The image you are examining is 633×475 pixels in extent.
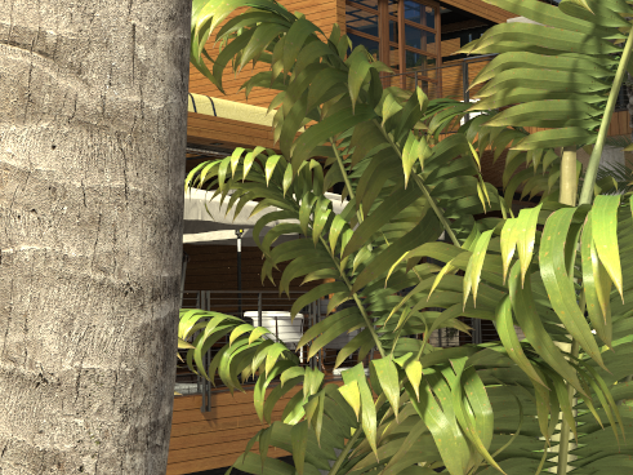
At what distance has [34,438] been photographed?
173 cm

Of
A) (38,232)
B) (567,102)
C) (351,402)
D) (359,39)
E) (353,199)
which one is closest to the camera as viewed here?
(38,232)

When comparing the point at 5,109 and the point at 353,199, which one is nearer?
the point at 5,109

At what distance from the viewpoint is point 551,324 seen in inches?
105

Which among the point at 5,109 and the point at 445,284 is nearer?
the point at 5,109

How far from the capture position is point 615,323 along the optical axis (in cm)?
269

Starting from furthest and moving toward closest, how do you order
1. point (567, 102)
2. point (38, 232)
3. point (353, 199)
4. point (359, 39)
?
point (359, 39) > point (353, 199) > point (567, 102) > point (38, 232)

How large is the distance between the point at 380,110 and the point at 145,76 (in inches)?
145

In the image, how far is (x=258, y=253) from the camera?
1821 centimetres

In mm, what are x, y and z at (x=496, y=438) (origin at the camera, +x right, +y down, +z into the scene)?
(461, 510, 2937)

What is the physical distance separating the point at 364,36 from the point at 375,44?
349 mm

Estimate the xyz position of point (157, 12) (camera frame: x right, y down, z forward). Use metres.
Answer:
(-0.26, -0.37, 1.86)

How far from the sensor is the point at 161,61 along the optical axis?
1.86 metres

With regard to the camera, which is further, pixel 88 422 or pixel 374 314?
pixel 374 314

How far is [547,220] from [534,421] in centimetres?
86

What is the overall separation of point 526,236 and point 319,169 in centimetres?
310

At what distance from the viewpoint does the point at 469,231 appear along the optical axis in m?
3.34

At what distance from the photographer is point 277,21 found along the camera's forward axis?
3157 mm

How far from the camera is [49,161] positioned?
1748mm

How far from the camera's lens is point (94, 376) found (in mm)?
1758

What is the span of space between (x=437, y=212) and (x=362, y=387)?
958 mm

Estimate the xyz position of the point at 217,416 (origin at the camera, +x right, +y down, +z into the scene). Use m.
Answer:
(-0.96, 1.73, 11.22)

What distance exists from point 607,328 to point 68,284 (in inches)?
37.7
